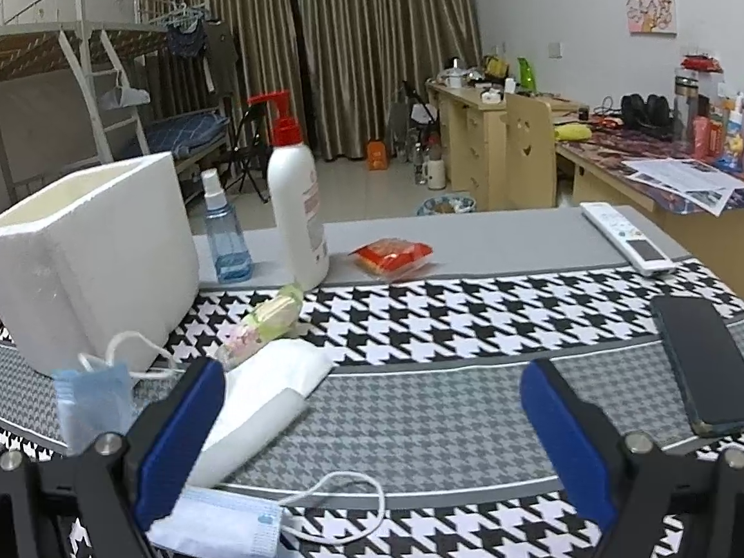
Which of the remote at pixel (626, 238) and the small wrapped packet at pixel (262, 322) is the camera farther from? the remote
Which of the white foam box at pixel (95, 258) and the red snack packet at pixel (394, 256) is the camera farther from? the red snack packet
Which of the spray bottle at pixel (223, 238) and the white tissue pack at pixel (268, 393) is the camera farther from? the spray bottle
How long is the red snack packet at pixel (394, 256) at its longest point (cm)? about 7.5 cm
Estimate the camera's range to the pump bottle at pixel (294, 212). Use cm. about 36.5 cm
